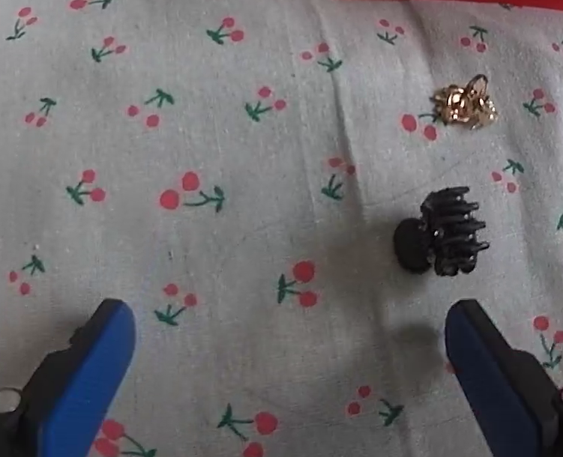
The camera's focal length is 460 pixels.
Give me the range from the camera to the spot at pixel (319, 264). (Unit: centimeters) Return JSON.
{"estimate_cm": 13}
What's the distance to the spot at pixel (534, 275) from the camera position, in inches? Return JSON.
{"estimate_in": 5}
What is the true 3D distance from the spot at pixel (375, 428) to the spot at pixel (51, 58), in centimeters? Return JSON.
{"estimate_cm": 16}
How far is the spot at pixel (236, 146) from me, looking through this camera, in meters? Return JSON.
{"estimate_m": 0.13}
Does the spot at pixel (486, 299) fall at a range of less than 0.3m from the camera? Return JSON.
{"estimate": true}
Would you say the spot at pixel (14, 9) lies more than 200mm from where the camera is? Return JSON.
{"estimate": false}
